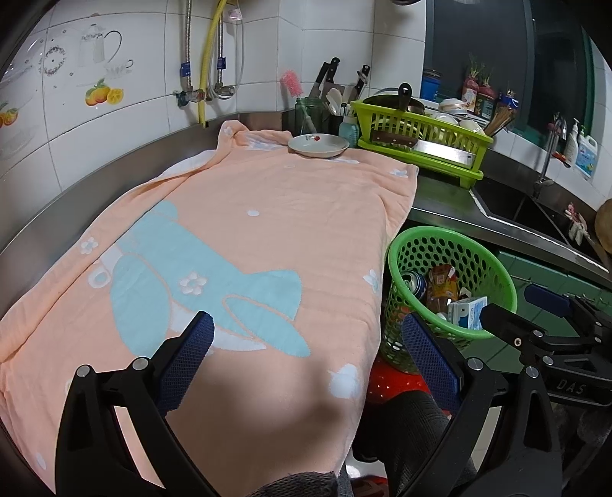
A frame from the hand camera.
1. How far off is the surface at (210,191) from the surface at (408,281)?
Approx. 44.1 cm.
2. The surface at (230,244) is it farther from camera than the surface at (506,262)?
No.
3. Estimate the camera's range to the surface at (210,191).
Approx. 45.5 cm.
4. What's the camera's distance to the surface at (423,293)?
Approx. 42.9 cm.
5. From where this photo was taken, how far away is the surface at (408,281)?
Approx. 42.8 cm.
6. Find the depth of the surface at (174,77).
Approx. 41.5 cm.
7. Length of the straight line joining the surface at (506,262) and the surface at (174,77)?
Approx. 96.6 cm.
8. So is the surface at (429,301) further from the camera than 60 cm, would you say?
No.
